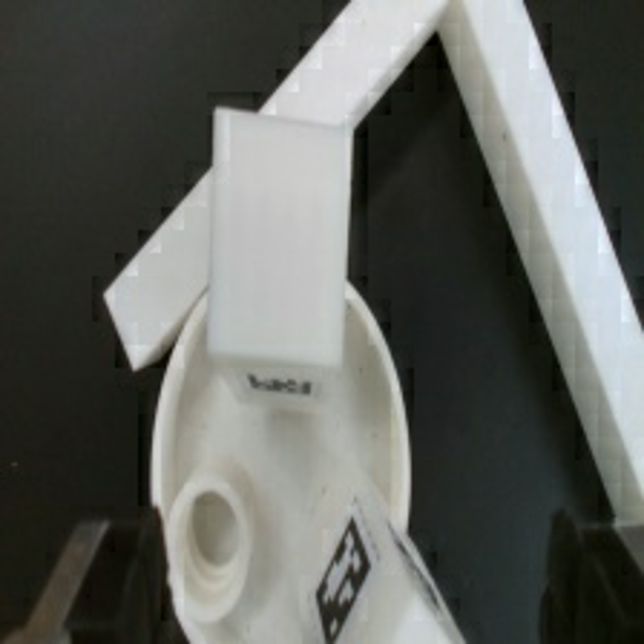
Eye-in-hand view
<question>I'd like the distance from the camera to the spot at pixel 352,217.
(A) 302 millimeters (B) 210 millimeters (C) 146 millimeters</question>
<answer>B</answer>
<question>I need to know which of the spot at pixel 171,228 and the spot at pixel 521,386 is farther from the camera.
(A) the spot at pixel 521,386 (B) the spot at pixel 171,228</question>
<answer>A</answer>
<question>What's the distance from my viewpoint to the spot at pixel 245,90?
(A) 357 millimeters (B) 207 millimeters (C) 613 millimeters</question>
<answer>B</answer>
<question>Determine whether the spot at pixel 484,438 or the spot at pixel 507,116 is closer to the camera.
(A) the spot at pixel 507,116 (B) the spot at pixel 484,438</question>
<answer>A</answer>
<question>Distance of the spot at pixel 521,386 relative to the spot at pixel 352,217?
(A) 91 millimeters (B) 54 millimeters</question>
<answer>A</answer>
